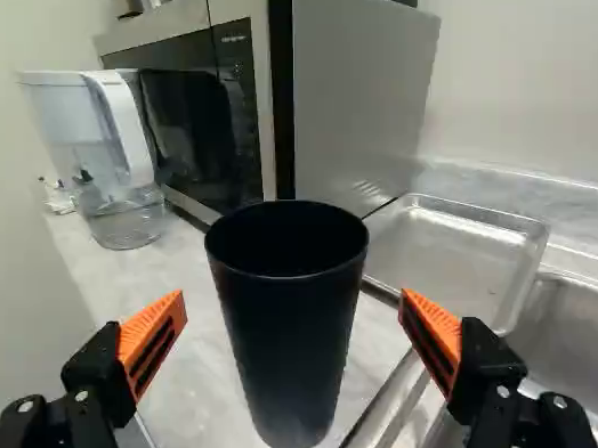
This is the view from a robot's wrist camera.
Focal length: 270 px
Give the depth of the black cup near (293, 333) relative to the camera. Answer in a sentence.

It's roughly 5.0 in from the lens.

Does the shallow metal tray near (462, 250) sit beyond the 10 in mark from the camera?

Yes

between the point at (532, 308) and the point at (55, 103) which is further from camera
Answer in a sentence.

The point at (532, 308) is the more distant one.

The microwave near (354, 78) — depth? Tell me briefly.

Approximately 13.0 in.

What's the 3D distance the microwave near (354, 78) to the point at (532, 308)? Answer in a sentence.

The distance is about 15.4 in.

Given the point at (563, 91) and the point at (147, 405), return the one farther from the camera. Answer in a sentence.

That's the point at (563, 91).

